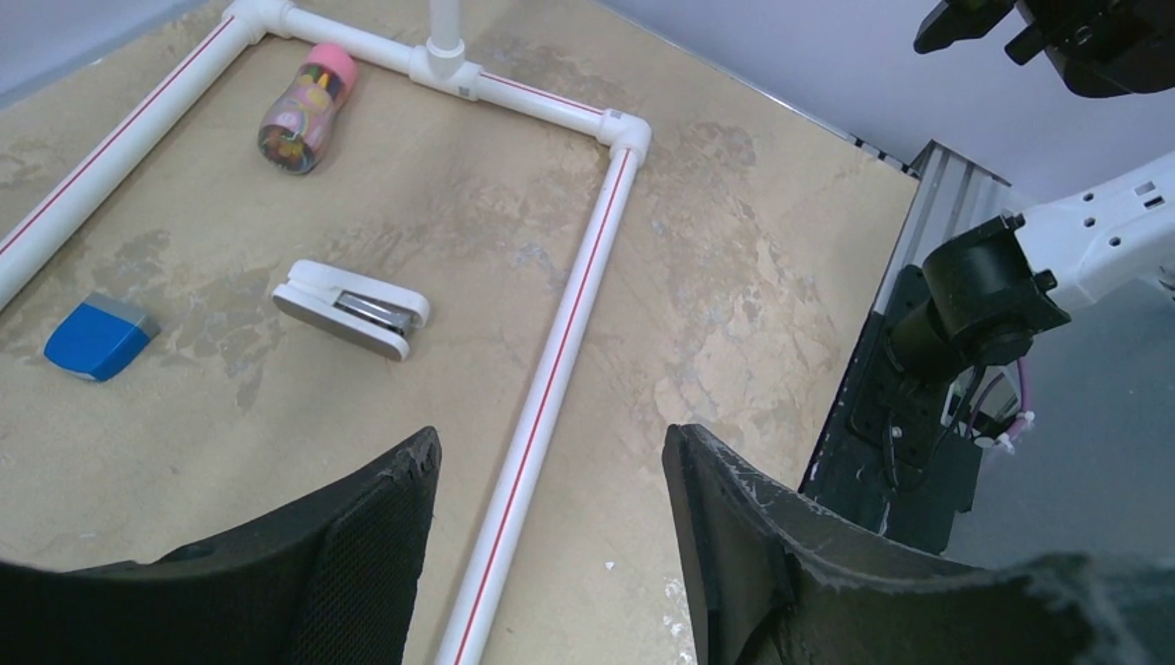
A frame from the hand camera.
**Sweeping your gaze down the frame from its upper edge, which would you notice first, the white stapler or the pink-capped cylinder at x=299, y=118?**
the pink-capped cylinder

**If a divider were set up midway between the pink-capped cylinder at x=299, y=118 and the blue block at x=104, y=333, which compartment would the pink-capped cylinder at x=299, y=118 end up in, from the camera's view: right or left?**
right

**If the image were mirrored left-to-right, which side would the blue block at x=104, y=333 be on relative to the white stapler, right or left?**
right

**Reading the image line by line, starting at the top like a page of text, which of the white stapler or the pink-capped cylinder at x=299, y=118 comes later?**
the white stapler

